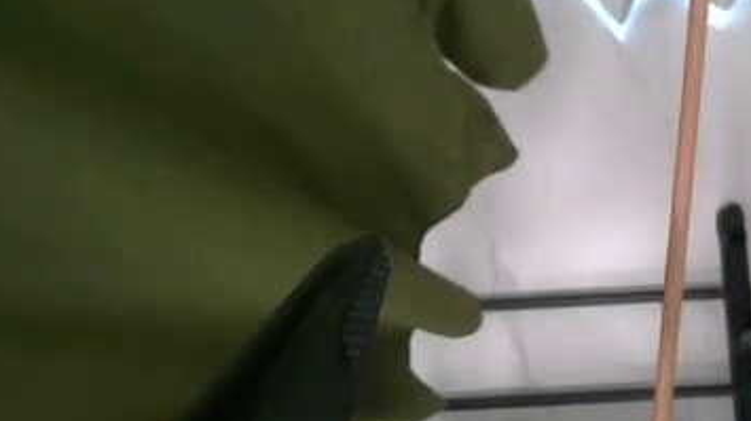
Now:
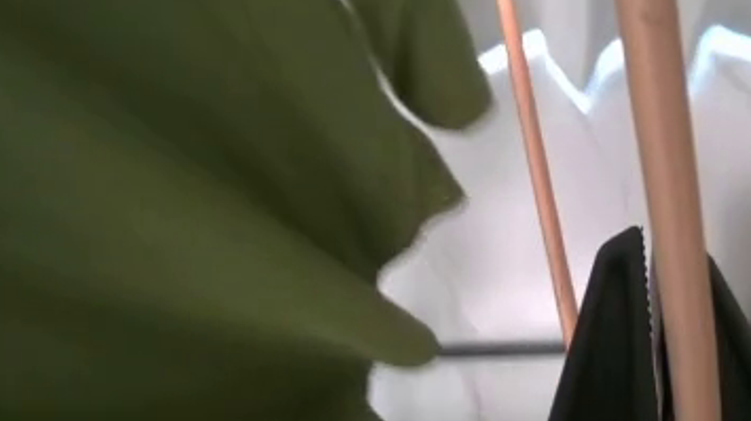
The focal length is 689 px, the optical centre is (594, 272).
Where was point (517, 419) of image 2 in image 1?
[563, 370]
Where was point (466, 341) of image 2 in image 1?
[507, 292]
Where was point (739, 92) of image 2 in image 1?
out of view
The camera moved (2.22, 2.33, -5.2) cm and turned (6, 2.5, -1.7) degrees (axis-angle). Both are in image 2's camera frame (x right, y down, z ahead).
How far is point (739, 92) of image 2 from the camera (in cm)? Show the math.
Same point in image 1: out of view, so can't triangulate
Estimated depth ≈ 119.1 cm
